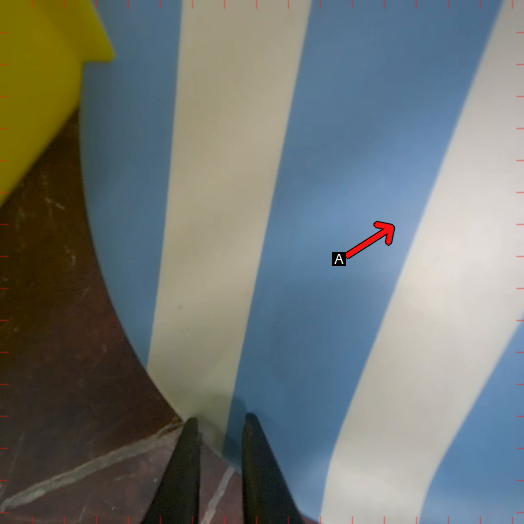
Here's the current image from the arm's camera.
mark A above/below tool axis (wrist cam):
Up 2.5 in
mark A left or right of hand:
Right
